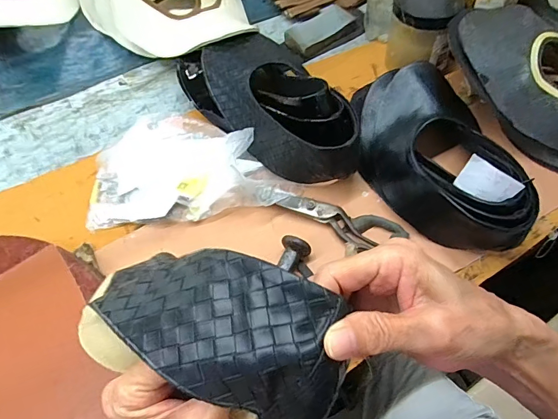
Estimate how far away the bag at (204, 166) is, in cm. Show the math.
Edges: (89, 206), (298, 186)
True size: about 25.4 cm
Apparent size = sqrt((298 - 89)^2 + (206 - 186)^2) = 210 px
Focal length: about 390 px
Distance from the camera = focal length * true size / apparent size = 390 * 25.4 / 210 = 47.2 cm
